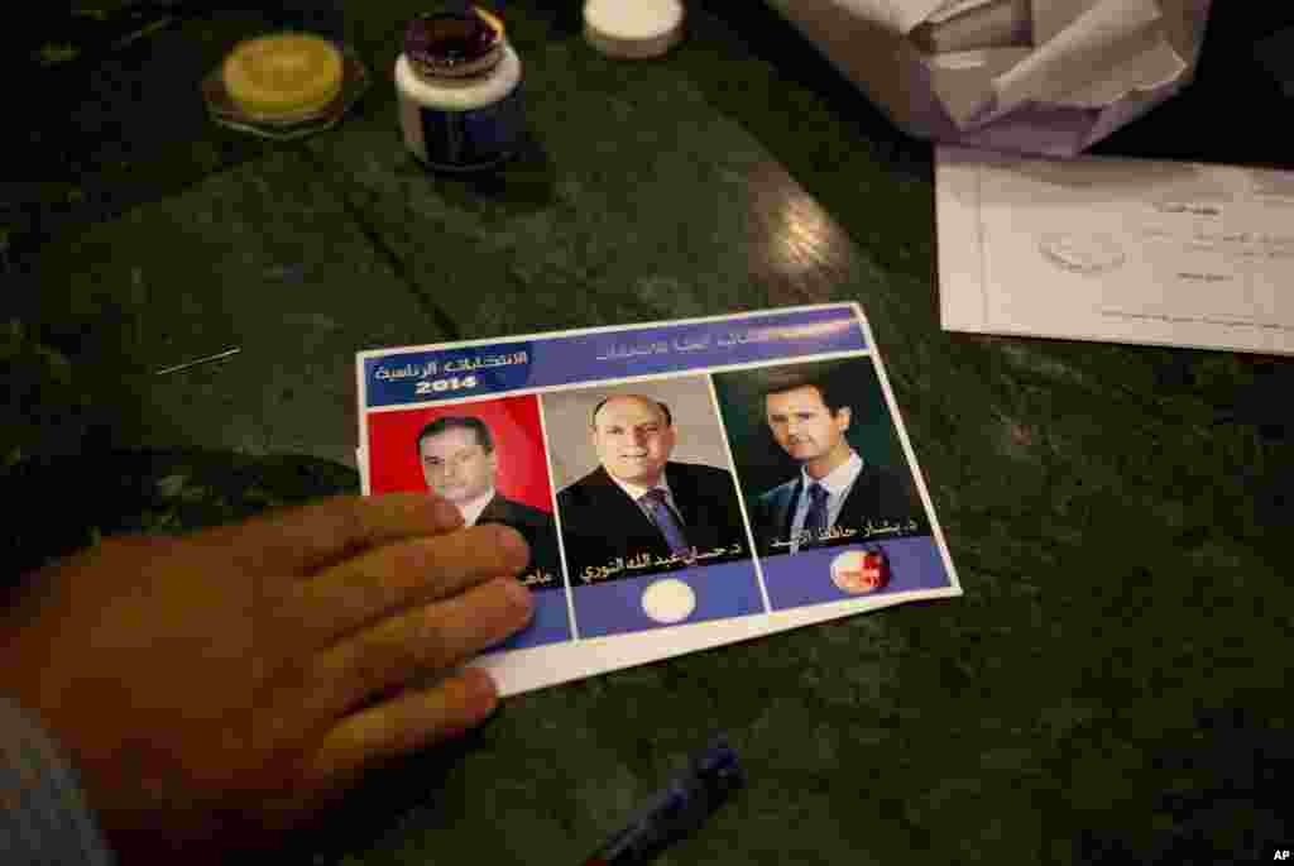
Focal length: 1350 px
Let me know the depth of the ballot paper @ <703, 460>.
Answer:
48.0 cm.
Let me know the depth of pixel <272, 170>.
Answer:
55.6 cm.
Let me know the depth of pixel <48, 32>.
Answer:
60.2 cm.
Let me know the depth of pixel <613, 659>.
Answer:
44.0 cm.
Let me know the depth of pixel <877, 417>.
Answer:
49.7 cm.
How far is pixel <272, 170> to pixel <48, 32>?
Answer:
14.0 cm.
